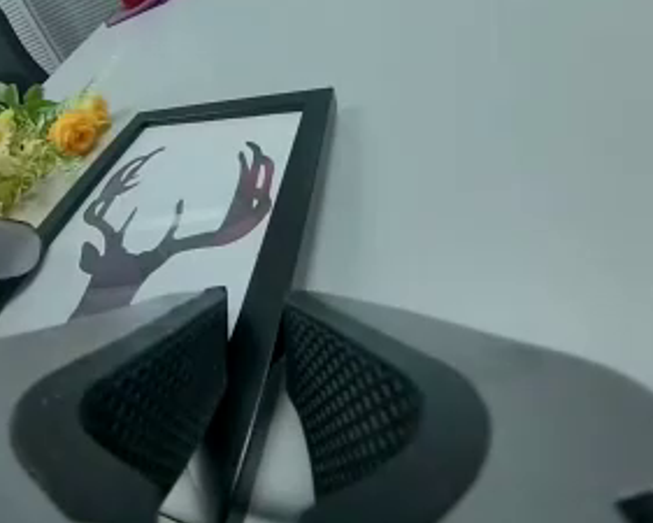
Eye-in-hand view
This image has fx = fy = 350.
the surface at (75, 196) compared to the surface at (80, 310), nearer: the surface at (80, 310)
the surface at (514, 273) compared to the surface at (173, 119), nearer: the surface at (514, 273)
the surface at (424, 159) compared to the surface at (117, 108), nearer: the surface at (424, 159)
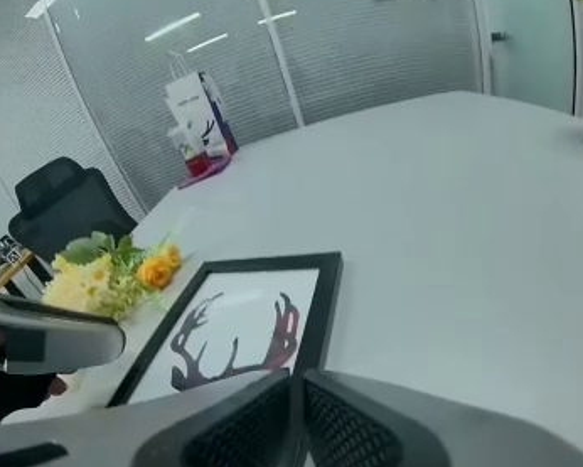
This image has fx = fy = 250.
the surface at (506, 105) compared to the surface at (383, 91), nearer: the surface at (506, 105)
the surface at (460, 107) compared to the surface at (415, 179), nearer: the surface at (415, 179)
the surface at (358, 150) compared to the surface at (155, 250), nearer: the surface at (155, 250)
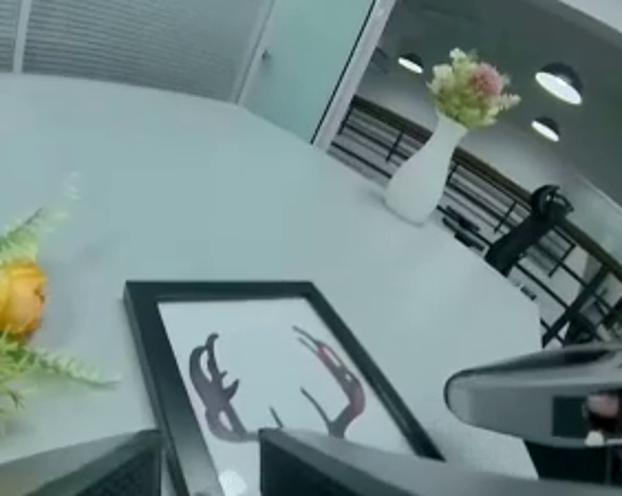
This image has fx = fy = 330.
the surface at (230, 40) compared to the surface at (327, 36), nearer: the surface at (230, 40)
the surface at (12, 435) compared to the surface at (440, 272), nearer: the surface at (12, 435)
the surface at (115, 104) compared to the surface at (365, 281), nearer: the surface at (365, 281)
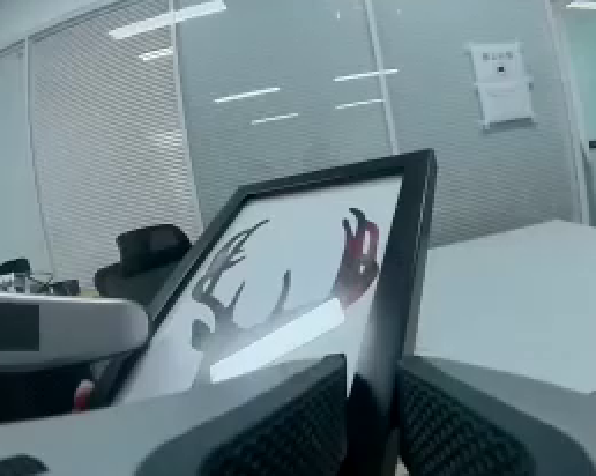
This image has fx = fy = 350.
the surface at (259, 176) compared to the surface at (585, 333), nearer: the surface at (585, 333)
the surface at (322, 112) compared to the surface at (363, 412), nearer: the surface at (363, 412)
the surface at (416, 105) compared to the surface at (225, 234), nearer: the surface at (225, 234)
